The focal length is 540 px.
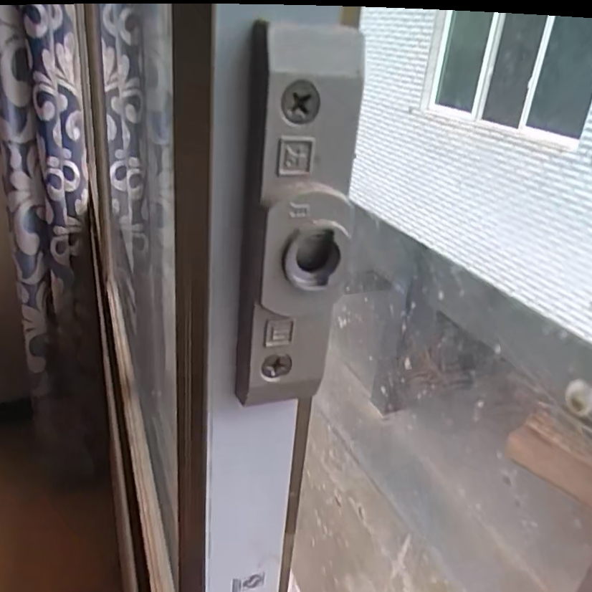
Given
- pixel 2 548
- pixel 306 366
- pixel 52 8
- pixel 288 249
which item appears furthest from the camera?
pixel 2 548

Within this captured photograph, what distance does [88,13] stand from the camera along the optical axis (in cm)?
83.5

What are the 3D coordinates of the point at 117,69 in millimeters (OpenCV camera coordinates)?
(-423, -535, 1283)

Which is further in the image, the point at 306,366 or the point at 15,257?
the point at 15,257

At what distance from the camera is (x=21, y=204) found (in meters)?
1.352

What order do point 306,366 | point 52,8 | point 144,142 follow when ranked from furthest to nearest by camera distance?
point 144,142 > point 52,8 > point 306,366

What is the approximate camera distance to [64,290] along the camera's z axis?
1.489 meters

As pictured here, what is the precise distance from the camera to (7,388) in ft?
6.145

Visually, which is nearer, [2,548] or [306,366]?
[306,366]

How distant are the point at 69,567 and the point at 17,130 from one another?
3.924 ft

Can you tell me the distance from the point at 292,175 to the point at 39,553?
1.830 meters

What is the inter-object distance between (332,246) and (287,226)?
0.011m

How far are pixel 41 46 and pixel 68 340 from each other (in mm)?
758

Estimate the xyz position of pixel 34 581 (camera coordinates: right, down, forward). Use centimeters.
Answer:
(-74.0, 80.9, 153.4)

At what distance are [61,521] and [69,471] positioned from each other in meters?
0.146

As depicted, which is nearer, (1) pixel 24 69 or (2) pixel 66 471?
(1) pixel 24 69

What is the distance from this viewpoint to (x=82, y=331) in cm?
153.3

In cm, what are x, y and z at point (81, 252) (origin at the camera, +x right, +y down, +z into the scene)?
(-57.0, -11.5, 144.0)

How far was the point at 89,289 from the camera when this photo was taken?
149.2 cm

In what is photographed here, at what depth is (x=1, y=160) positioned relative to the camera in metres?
1.327

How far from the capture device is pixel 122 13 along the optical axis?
1170 mm

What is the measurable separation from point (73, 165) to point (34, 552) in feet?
3.699

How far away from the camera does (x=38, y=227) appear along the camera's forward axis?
4.589 ft
